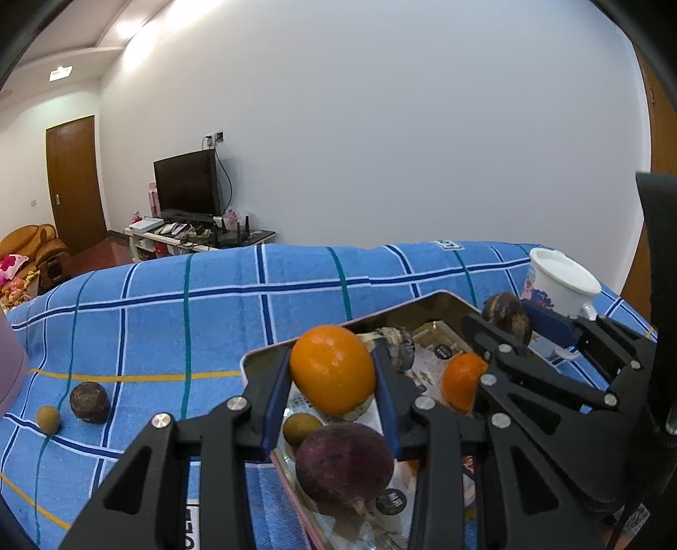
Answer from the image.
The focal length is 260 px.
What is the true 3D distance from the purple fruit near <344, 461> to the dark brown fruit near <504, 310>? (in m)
0.123 m.
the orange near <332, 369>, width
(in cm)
3.2 cm.
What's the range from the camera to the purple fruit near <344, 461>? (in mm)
102 mm.
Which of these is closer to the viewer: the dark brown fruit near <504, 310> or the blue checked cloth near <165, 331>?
The dark brown fruit.
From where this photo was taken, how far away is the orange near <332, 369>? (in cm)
9.6 cm.
